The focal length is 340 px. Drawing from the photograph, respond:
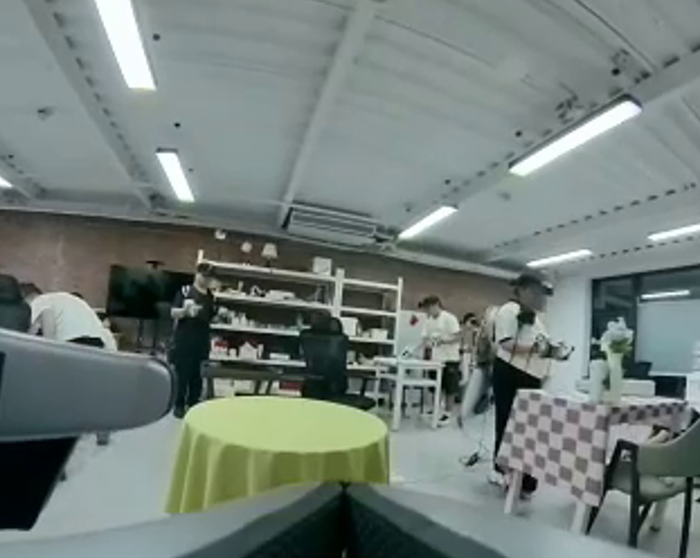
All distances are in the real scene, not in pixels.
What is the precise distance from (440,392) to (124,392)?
396.6 centimetres

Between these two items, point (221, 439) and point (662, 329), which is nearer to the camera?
point (221, 439)

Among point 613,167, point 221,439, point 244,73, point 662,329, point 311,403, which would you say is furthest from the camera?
point 662,329

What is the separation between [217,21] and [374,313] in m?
4.051

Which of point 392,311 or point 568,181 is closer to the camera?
point 568,181

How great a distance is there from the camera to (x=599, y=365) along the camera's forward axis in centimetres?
129.9

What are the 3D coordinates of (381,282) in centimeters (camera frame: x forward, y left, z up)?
(523.0, -48.7, -4.7)

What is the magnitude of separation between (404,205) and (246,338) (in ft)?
9.435

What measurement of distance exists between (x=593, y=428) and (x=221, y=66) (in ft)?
10.597

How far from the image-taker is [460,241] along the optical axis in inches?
211.28

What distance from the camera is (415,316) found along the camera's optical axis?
508.5 cm

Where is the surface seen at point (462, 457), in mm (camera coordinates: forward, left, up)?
(2667, -1011, -1574)

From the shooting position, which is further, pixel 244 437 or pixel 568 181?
pixel 568 181

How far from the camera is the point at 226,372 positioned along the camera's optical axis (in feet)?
8.524

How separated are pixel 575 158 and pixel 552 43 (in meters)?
1.473

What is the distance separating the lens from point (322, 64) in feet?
7.546

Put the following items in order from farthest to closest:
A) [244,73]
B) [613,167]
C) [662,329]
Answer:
1. [662,329]
2. [613,167]
3. [244,73]

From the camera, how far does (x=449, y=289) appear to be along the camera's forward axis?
5404 mm

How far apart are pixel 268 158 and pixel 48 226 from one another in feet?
12.363

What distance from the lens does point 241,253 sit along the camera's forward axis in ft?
15.966

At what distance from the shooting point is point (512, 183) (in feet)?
11.916

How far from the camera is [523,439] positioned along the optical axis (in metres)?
1.590

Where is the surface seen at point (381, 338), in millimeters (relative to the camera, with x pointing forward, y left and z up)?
(4980, -473, -886)
